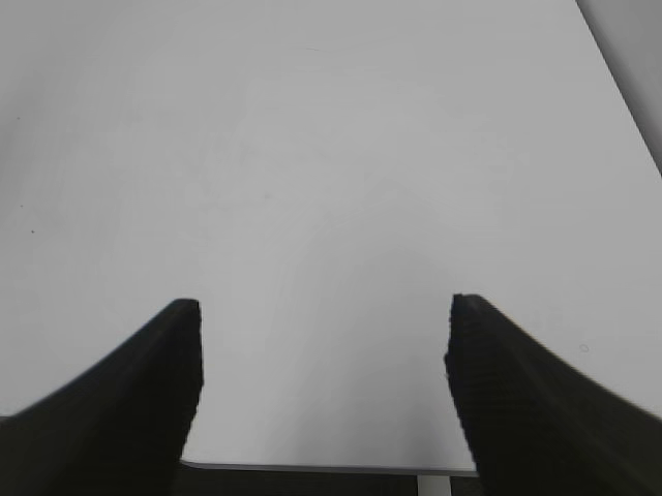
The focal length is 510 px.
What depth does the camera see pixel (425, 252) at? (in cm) 40.5 centimetres
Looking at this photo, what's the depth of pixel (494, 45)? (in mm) 568 millimetres
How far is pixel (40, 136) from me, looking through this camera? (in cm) 48.2 centimetres
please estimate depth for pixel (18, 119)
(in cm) 49.7 centimetres
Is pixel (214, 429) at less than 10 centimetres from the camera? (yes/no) no
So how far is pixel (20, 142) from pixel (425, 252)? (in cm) 38.7 centimetres
